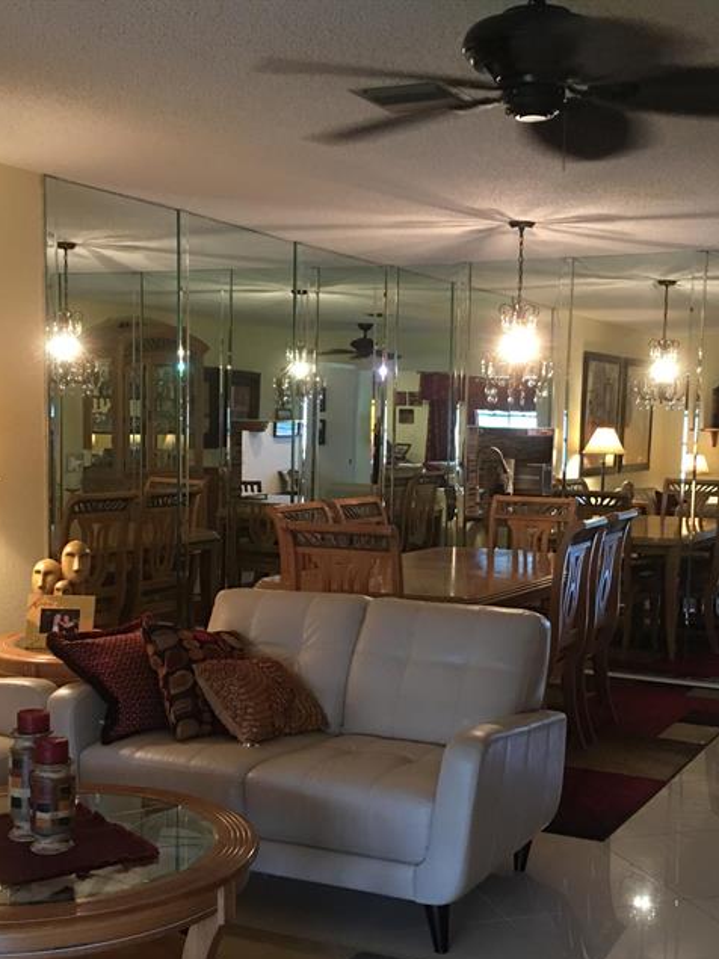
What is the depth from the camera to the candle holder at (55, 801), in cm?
298.2
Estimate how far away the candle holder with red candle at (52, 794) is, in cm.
298.2
